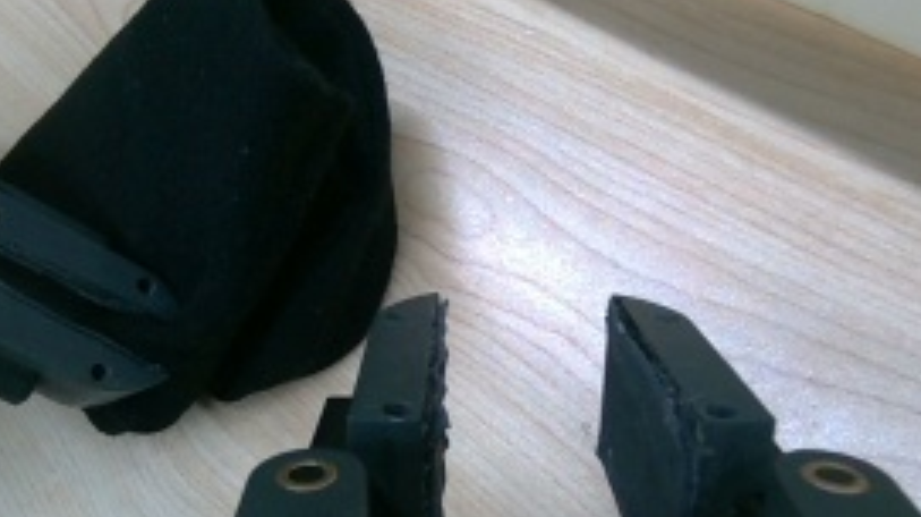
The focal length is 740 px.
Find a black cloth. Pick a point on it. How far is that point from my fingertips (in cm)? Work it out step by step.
Where the fingertips would meet: pixel (519, 351), depth ≈ 11.2 cm
Black cloth: pixel (209, 147), depth ≈ 13.9 cm
Ahead = object depth − fingertip depth = 13.9 − 11.2 = 2.7 cm
Right of the fingertips ≈ -5.6 cm
Down from the fingertips ≈ -3.7 cm
Distance = √(ahead² + right² + down²) = √(2.7² + (-5.6)² + (-3.7)²) = 7.2 cm
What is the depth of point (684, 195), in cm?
15.0
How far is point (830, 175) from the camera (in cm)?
14.3
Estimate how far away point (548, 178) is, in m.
0.161
